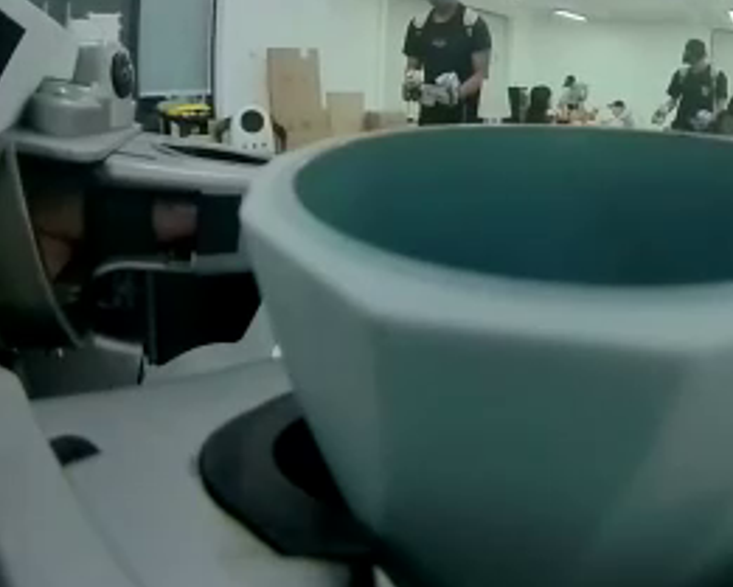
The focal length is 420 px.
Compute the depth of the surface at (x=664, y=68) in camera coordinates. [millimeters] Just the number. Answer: 4301
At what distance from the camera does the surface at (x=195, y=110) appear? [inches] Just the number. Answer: 196.1
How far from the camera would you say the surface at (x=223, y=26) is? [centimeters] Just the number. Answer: 469.5
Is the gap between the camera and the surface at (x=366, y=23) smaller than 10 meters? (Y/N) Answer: Y
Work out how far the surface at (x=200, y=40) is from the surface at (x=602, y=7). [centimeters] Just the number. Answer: 525.4
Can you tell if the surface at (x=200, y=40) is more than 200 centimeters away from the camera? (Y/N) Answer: Y
